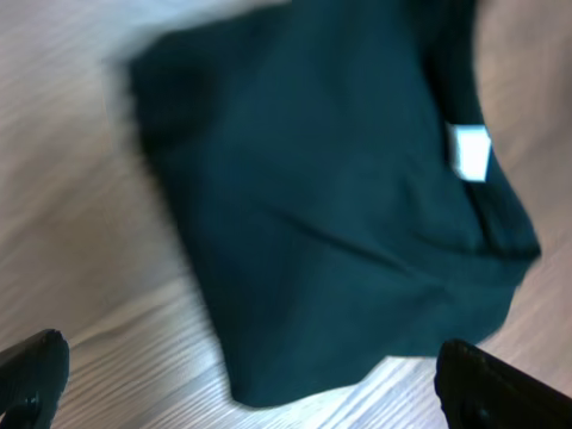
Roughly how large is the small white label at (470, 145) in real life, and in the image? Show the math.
True span ≈ 4.0 cm
Endpoints: (470, 125), (470, 180)
Span in pixels = 180 − 125 = 55 px
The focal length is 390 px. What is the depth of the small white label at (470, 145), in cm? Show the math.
Distance = focal length × true span / span in pixels = 390 × 4.0 / 55 = 28.4 cm
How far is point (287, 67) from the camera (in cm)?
23.9
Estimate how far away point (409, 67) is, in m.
0.259
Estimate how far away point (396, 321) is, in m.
0.298
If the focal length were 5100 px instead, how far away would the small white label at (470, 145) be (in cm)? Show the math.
Distance = focal length × true span / span in pixels = 5100 × 4.0 / 55 = 370.9 cm
